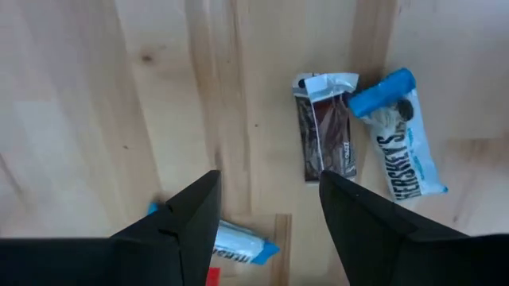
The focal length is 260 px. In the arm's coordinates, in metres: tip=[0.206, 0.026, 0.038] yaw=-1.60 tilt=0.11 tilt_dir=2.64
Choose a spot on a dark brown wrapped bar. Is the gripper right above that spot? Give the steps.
Dark brown wrapped bar: at (325, 137)
Spot straight below the gripper: (275, 136)
Gap right in the image ≈ 0.026 m
Gap up in the image ≈ 0.008 m
Image right, in the arm's axes = (cos(yaw), sin(yaw)) = (cos(-1.60), sin(-1.60)) = (-0.029, -1.000)
Image up, in the arm's axes = (-sin(yaw), cos(yaw)) = (1.000, -0.029)
Move = gap right × image right + gap up × image up = 0.026 × (-0.029, -1.000) + 0.008 × (1.000, -0.029) = (0.007, -0.026) m
Goal = tip + move = (0.206, 0.026) + (0.007, -0.026) = (0.213, 0.000) m
Length of the move = √(0.007² + (-0.026)²) = 0.027 m
Lined up (within 0.02 m)? 0.027 ≥ 0.02, so no
